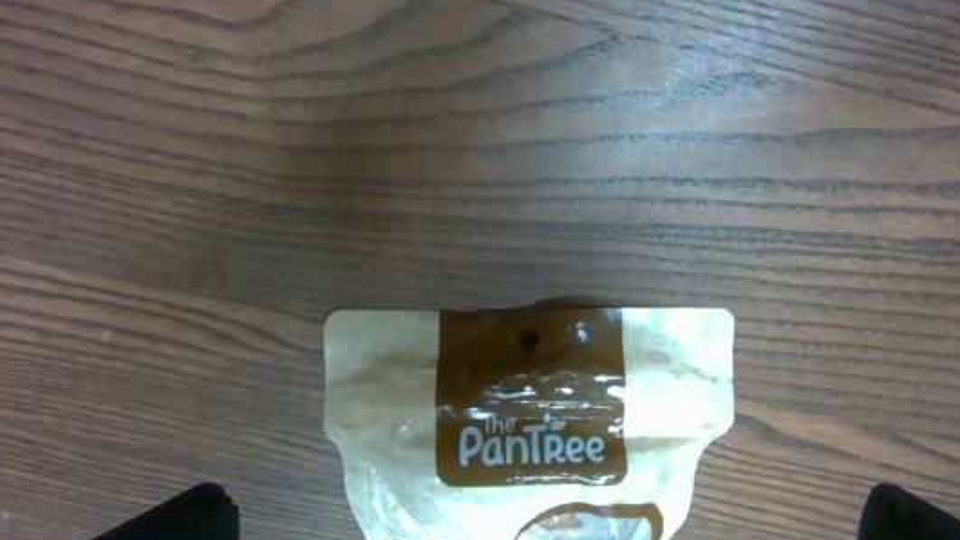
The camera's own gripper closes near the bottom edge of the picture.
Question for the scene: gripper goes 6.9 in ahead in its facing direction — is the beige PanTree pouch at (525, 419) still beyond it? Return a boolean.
false
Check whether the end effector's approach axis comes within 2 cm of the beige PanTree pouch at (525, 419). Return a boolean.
false
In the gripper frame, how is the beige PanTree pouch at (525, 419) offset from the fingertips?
0.1 in to the left, 2.2 in down and 4.1 in forward
